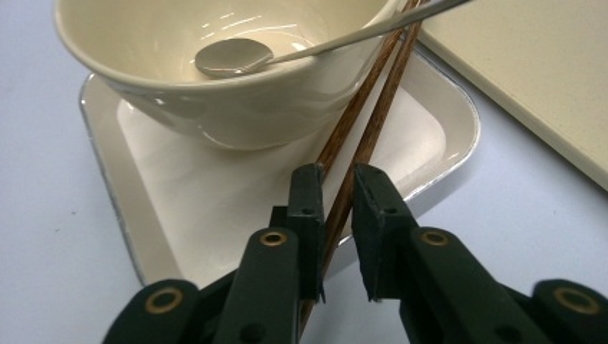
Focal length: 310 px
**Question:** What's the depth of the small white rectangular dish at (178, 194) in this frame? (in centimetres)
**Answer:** Maybe 14.1cm.

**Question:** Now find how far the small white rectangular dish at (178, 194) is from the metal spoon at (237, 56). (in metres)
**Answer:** Around 0.071m.

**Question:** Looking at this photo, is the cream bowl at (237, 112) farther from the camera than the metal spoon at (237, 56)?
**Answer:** Nope

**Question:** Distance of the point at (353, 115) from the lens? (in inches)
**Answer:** 5.9in from the camera.

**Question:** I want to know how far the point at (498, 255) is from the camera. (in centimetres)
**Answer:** It's about 12.1cm away.

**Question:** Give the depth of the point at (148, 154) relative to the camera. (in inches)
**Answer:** 6.0in, roughly.

